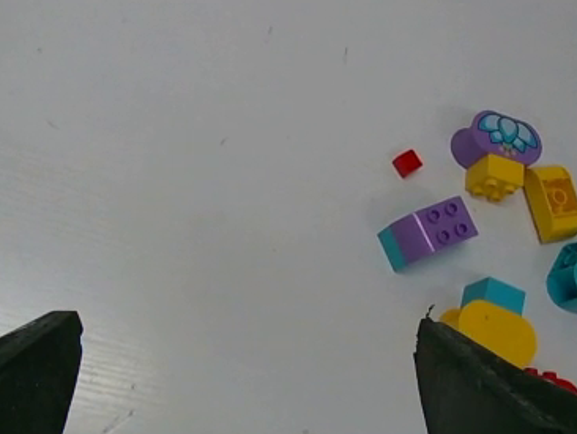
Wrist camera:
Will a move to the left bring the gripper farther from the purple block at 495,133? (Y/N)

Y

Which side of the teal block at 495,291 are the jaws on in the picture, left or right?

left

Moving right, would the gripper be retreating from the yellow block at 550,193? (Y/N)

N

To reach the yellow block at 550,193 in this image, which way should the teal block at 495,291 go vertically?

up

